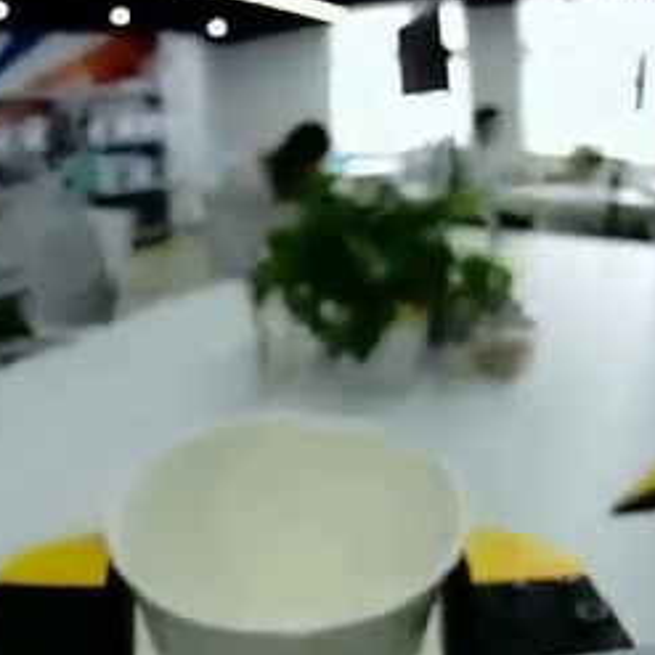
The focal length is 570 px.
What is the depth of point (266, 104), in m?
6.347
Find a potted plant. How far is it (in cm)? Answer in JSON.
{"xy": [364, 266], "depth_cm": 70.4}
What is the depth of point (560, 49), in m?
4.381
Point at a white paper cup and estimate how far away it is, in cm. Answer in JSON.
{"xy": [287, 544], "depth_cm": 11.4}
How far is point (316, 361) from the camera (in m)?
0.931
